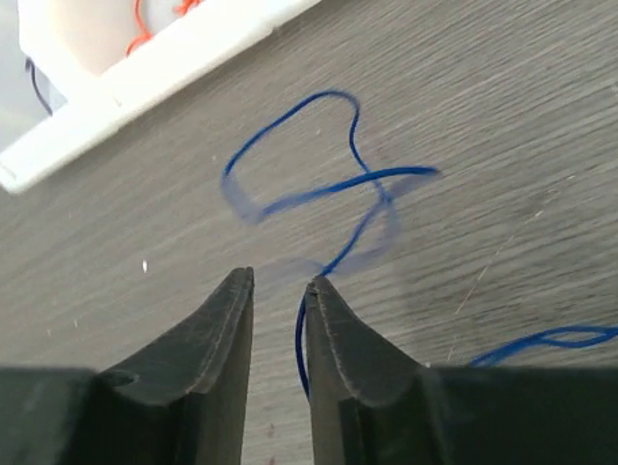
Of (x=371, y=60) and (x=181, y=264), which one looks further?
(x=181, y=264)

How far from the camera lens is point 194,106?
1.018 ft

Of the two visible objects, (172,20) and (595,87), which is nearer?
(595,87)

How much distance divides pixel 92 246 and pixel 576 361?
0.295 m

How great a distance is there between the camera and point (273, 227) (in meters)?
0.267

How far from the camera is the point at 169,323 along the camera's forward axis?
0.994 ft

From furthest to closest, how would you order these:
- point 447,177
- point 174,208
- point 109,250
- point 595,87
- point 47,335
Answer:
point 47,335
point 109,250
point 174,208
point 447,177
point 595,87

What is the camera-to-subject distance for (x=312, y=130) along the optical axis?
0.854 ft

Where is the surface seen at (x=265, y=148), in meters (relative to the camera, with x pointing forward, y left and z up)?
(0.276, 0.023, 0.044)

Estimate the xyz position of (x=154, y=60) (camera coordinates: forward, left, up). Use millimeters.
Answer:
(272, 81, 90)

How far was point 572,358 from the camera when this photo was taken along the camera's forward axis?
0.615 feet

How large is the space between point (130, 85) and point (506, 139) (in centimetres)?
19.6

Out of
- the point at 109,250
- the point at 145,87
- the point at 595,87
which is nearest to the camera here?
the point at 595,87

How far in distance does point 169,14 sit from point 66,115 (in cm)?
9.0

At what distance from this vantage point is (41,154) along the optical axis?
336mm

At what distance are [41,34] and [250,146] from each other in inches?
4.98

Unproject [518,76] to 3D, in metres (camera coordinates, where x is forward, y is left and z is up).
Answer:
(0.208, -0.082, 0.061)

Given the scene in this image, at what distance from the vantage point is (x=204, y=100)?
0.306 metres

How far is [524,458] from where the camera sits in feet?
0.105

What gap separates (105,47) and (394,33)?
0.557 ft

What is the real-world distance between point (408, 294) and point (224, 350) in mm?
144

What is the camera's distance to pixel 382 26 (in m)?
0.244

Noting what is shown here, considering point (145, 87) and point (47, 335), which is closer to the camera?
point (145, 87)
